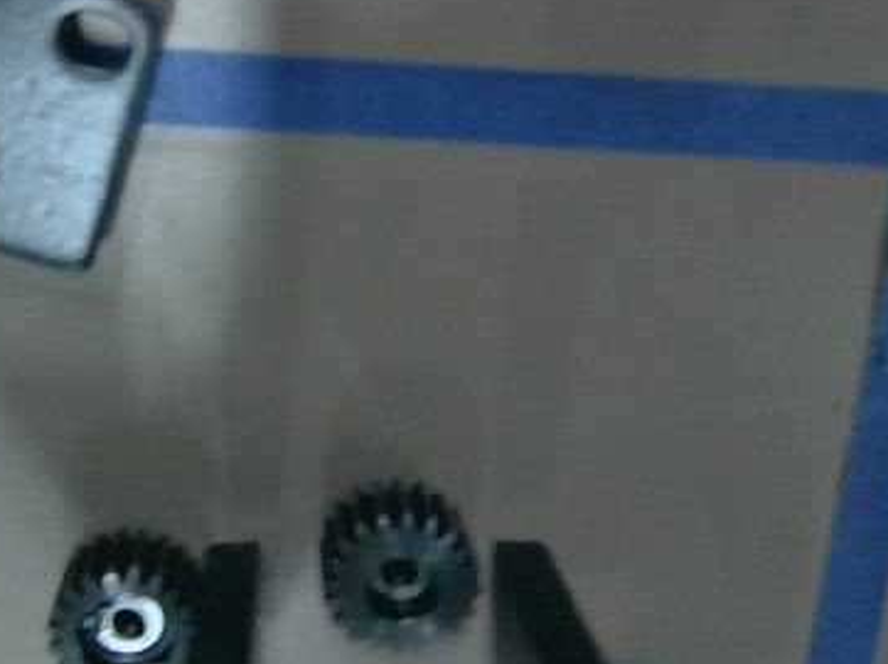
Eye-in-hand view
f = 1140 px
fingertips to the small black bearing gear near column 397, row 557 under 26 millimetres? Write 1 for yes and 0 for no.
1
